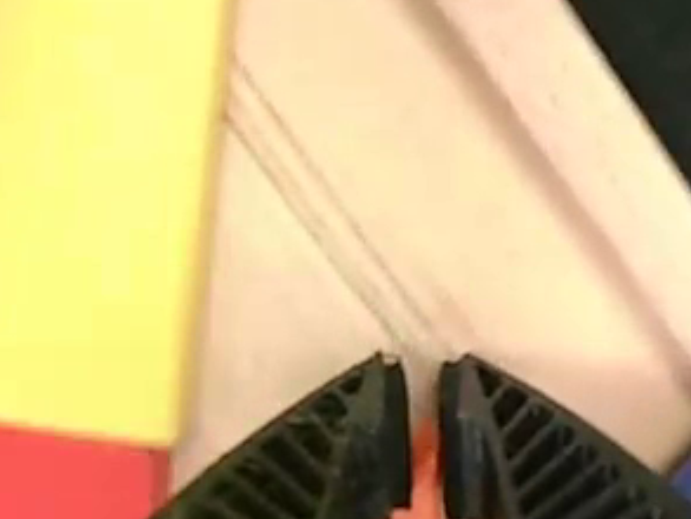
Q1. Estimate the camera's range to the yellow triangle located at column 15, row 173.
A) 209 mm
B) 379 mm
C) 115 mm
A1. C

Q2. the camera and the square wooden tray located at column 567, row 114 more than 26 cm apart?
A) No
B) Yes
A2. A

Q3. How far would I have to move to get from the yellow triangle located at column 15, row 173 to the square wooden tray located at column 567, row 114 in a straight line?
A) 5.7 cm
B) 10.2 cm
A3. A

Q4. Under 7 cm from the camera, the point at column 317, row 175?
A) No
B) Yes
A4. A

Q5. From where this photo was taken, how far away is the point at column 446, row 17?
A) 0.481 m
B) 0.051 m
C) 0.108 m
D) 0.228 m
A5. C

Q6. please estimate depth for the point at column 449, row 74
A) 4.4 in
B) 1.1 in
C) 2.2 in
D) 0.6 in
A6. A

